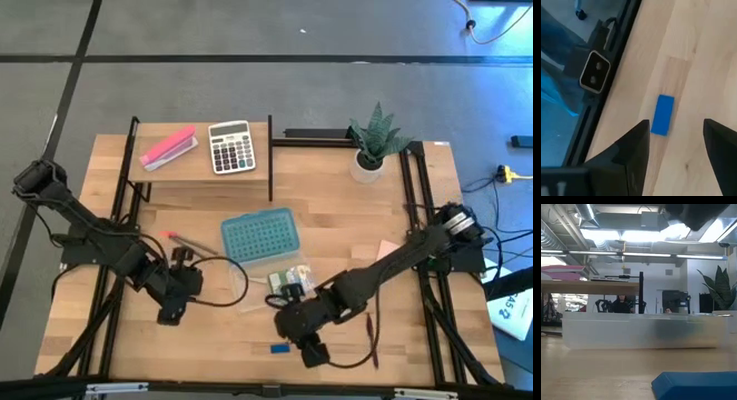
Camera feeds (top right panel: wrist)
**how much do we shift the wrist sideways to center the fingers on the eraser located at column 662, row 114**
0.4 inches to the left.

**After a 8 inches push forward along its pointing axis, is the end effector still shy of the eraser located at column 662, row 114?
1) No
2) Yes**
1)

